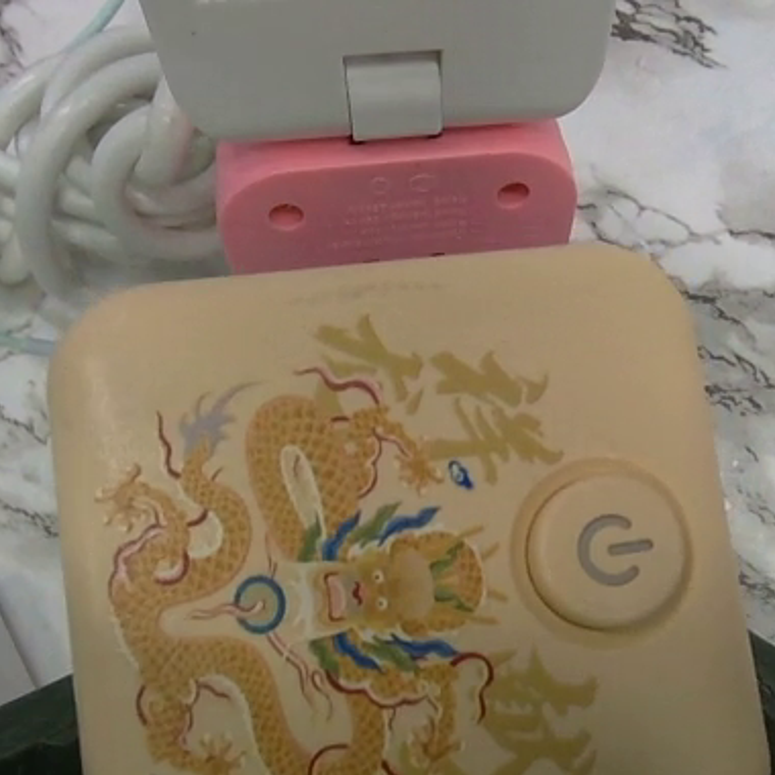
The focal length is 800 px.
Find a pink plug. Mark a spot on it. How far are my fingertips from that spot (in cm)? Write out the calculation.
Where the fingertips would meet: at (458, 599), depth ≈ 14.9 cm
Pink plug: at (311, 202), depth ≈ 13.0 cm
Ahead = object depth − fingertip depth = 13.0 − 14.9 = -1.9 cm
Right of the fingertips ≈ -2.3 cm
Down from the fingertips ≈ -6.7 cm
Total distance = √(ahead² + right² + down²) = √((-1.9)² + (-2.3)² + (-6.7)²) = 7.3 cm
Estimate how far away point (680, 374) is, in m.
0.07
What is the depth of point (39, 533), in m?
0.23
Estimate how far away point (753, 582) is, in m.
0.21
